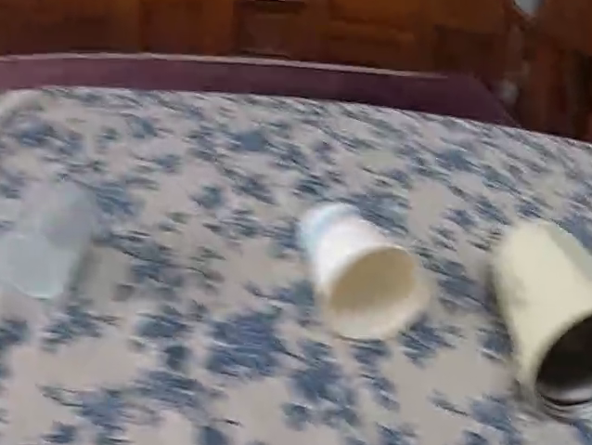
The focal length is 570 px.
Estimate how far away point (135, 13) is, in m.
1.209
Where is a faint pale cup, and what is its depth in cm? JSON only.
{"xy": [50, 250], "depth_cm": 35.8}
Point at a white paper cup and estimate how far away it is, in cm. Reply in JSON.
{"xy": [361, 273], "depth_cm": 35.2}
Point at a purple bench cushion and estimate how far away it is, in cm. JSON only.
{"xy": [194, 73], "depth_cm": 110.5}
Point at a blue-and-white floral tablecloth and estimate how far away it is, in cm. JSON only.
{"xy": [250, 431], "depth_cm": 30.7}
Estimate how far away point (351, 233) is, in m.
0.363
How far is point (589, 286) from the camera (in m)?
0.302
